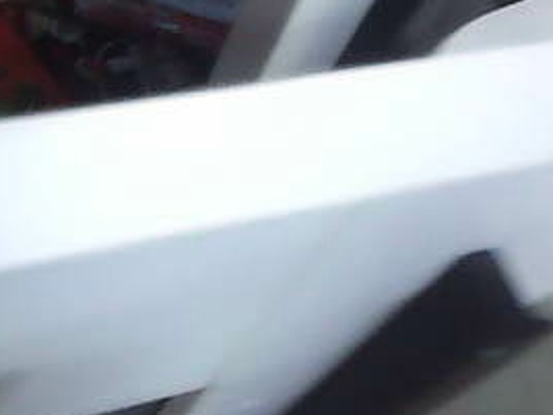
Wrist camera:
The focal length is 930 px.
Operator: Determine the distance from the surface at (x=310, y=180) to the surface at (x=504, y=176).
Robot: Roughly 1 in.
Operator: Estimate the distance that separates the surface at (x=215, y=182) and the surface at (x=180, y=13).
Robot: Approximately 16 in.
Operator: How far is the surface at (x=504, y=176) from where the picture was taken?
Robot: 5 in or so.
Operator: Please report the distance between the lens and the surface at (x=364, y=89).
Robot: Roughly 5 in from the viewpoint.
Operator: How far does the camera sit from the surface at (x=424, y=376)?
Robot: Roughly 6 in from the viewpoint.
